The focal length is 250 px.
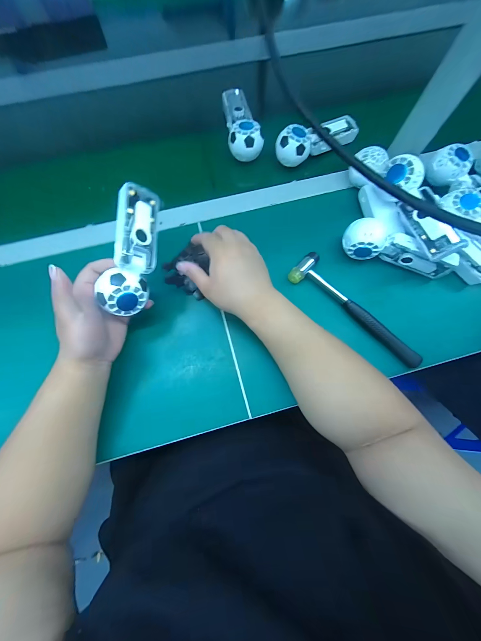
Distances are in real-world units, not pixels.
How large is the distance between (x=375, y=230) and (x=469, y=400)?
20.53 inches

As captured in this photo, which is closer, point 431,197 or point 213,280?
point 213,280

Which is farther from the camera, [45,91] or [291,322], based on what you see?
[45,91]

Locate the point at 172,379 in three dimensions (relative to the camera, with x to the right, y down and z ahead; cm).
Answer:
(-10.7, 9.2, 39.1)

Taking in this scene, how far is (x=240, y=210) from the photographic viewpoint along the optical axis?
18.33 inches

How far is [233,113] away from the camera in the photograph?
1.599ft

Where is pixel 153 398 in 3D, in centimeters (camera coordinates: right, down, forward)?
(-13.3, 12.0, 38.2)

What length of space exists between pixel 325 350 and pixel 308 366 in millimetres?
31

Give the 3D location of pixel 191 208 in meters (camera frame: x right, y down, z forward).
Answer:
(-0.092, -0.209, 0.464)

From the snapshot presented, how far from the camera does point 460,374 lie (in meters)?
0.59

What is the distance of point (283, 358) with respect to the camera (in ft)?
1.09

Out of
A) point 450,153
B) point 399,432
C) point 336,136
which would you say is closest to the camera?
point 399,432

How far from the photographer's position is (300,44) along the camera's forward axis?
2.023 ft

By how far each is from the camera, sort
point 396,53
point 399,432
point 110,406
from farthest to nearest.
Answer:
point 396,53 → point 110,406 → point 399,432

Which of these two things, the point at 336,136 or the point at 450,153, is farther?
the point at 336,136

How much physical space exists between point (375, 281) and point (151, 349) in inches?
17.29

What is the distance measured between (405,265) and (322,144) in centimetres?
28.1

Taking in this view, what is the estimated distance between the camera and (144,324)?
399 mm

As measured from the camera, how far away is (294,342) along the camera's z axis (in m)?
0.32

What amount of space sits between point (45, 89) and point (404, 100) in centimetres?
88.4

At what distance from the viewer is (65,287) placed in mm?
271

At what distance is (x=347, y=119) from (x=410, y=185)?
0.728 ft

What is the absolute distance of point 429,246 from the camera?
36.1 cm
